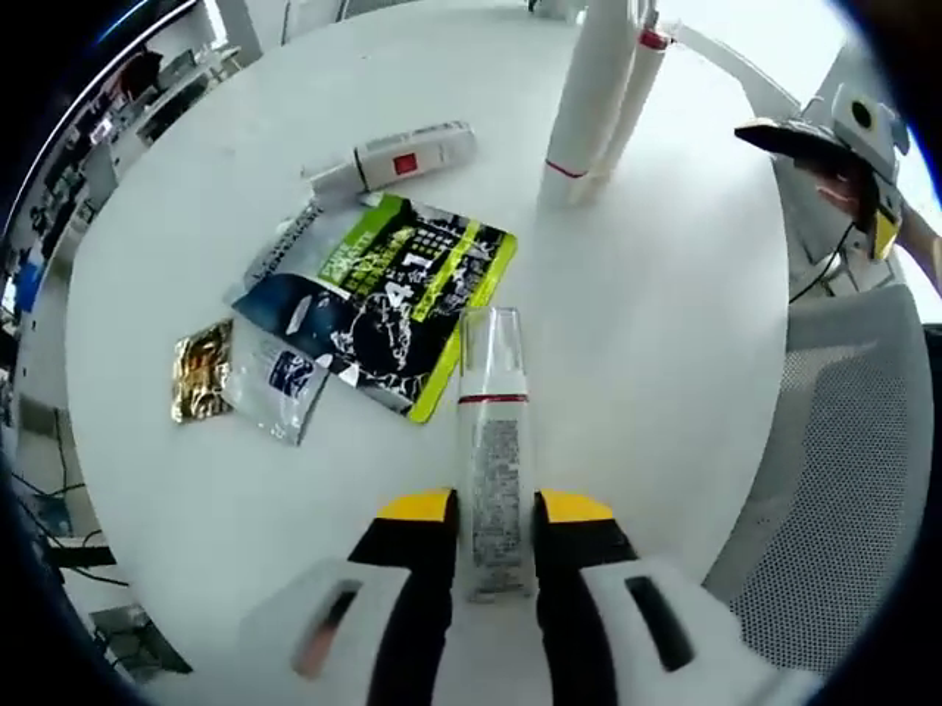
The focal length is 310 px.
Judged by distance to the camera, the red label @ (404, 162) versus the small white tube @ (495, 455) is farther.
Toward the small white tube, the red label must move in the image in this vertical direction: down.
